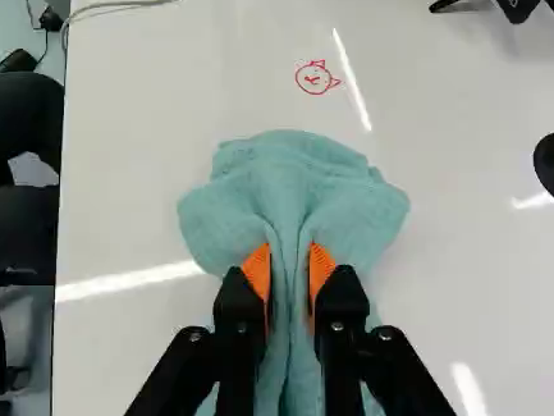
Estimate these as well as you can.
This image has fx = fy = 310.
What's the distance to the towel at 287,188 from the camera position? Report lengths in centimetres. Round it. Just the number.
21
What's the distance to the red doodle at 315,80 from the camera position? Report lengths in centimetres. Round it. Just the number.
34
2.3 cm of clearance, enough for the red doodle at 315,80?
nope
